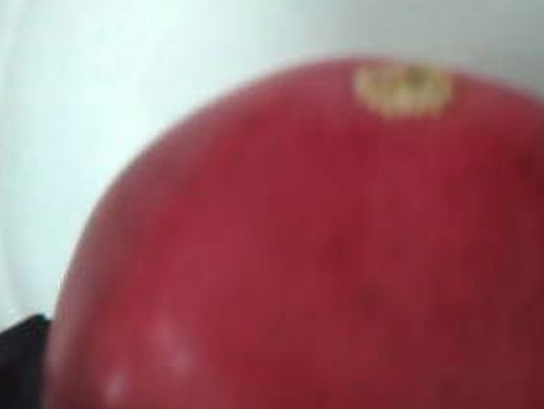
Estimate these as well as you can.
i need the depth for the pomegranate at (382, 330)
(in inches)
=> 3.1 in
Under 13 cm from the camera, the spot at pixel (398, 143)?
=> Yep
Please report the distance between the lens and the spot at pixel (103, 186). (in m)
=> 0.157 m
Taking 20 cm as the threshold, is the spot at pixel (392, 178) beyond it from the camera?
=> Nope
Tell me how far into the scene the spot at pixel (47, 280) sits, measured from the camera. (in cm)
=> 16.5 cm
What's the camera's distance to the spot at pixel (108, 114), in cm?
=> 15.1 cm
